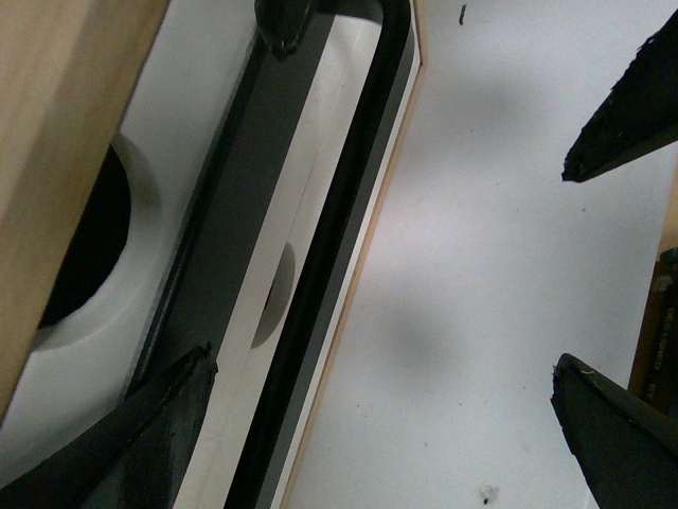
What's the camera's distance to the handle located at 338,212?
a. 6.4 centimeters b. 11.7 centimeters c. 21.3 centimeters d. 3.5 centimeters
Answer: b
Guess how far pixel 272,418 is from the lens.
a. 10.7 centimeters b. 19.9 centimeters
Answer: a
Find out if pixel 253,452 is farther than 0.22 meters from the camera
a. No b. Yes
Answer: a
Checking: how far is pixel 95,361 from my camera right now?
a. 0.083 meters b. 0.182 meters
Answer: a
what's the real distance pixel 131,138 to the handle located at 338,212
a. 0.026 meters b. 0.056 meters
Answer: b
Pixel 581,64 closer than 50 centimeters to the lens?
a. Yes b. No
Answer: a
